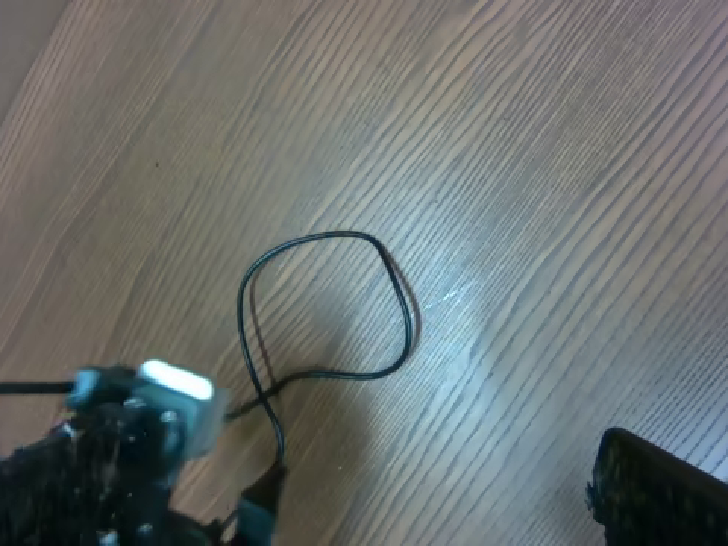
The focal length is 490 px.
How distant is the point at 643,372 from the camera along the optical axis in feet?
1.104

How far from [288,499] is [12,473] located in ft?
1.231

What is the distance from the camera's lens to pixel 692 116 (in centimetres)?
33.3

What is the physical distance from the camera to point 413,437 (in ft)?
1.253

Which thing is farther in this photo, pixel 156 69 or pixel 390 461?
pixel 156 69

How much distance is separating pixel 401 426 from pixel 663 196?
9.89 inches

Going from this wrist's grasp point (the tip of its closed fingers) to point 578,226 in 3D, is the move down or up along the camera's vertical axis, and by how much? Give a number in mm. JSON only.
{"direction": "up", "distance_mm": 67}

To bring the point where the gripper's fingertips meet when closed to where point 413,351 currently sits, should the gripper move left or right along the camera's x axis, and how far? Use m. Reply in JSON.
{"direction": "right", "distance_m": 0.040}

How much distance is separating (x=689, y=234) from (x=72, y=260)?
539 millimetres

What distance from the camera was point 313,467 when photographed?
406 millimetres

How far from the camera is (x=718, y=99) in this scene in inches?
12.95

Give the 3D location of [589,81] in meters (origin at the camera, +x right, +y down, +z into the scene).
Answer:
(0.162, -0.138, 0.354)

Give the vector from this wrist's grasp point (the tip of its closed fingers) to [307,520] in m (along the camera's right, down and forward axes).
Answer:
(-0.046, 0.171, 0.311)

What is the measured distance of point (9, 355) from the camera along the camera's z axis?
20.18 inches

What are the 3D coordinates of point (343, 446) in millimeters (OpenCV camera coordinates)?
(-17, 141, 399)

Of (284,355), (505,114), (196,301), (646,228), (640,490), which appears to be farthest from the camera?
(196,301)

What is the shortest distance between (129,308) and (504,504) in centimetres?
37.0

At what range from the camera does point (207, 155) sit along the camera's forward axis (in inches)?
17.65

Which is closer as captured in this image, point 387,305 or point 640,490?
point 640,490

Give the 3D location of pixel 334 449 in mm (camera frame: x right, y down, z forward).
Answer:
(-24, 144, 401)

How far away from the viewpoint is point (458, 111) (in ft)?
1.249

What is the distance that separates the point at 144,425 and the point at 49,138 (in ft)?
1.381

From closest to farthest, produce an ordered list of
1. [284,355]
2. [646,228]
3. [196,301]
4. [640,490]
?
[640,490], [646,228], [284,355], [196,301]

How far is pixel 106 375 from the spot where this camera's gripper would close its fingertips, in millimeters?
185

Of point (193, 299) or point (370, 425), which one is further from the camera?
point (193, 299)

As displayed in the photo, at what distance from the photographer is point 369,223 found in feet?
1.310

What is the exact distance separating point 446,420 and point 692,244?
21.0cm
